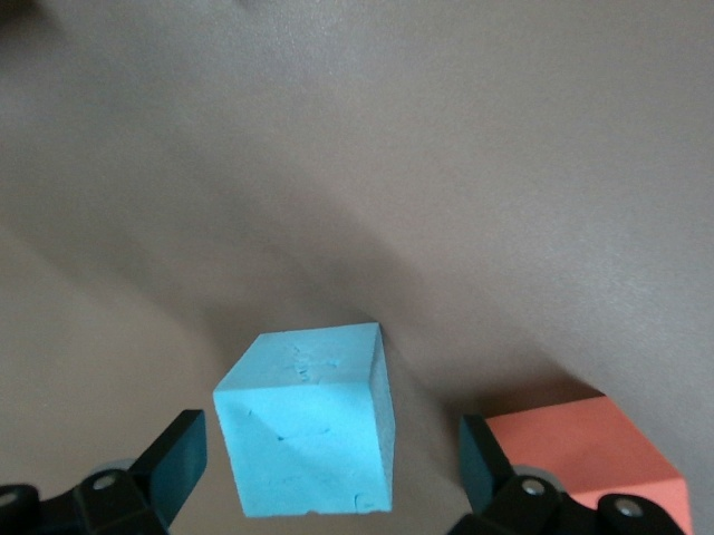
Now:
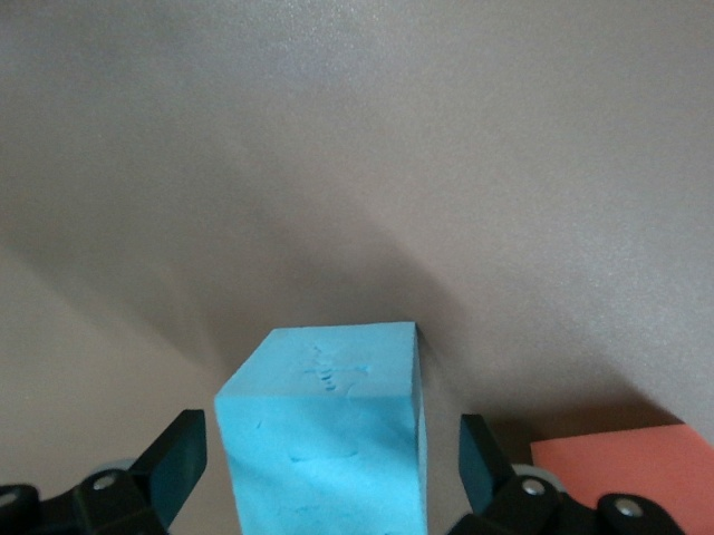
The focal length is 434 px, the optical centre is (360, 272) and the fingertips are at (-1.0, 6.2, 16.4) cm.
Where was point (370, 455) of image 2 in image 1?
[340, 431]
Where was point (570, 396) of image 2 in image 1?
[511, 378]
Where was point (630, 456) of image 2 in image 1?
[559, 425]
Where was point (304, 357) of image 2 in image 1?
[285, 356]
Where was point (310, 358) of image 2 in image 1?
[290, 356]
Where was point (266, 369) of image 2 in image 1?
[254, 367]
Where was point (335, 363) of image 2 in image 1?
[310, 360]
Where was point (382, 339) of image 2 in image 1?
[349, 338]
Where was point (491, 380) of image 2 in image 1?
[445, 368]
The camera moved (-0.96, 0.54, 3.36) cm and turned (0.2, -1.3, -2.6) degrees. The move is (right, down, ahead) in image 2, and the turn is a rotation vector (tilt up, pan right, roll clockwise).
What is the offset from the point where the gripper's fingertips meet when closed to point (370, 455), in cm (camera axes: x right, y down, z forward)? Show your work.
Match in image 1: (340, 431)
Lens distortion: small
Corrected for the turn = (340, 431) rotated by (-0.2, 1.3, 2.6) degrees = (343, 432)
Disparity in x = 343 - 370 = -27 px
Pixels from centre = 343 - 360 = -17 px
Depth = (focal length · move right - pixels from centre · move ahead) / disparity = (434 · (-0.96) - (-17) · 3.36) / (-27) = (-416.64 - (-57.12)) / (-27) = -359.52 / (-27) = 13.3 cm
Right of the camera = (x - centre x) · depth / focal length = (370 - 360) · 13.3 / 434 = 0.3 cm
Down from the camera = (y - centre y) · depth / focal length = (455 - 272) · 13.3 / 434 = 5.6 cm
Offset = (right, down, depth) - fingertips = (0.3, 5.6, 13.3) - (-1.0, 6.2, 16.4) = (1.3, -0.6, -3.1) cm
Would the fingertips close on that exact spot? maybe
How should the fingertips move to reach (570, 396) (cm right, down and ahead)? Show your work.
Match in image 1: (511, 378)
Lens distortion: small
Corrected for the turn = (511, 378) rotated by (-0.2, 1.3, 2.6) degrees = (517, 388)
Disparity in x = 517 - 570 = -53 px
Pixels from centre = 517 - 360 = 157 px
Depth = (focal length · move right - pixels from centre · move ahead) / disparity = (434 · (-0.96) - 157 · 3.36) / (-53) = (-416.64 - 527.52) / (-53) = -944.16 / (-53) = 17.8 cm
Right of the camera = (x - centre x) · depth / focal length = (570 - 360) · 17.8 / 434 = 8.6 cm
Down from the camera = (y - centre y) · depth / focal length = (396 - 272) · 17.8 / 434 = 5.1 cm
Offset = (right, down, depth) - fingertips = (8.6, 5.1, 17.8) - (-1.0, 6.2, 16.4) = (9.6, -1.1, 1.4) cm
Would the fingertips close on that exact spot? no
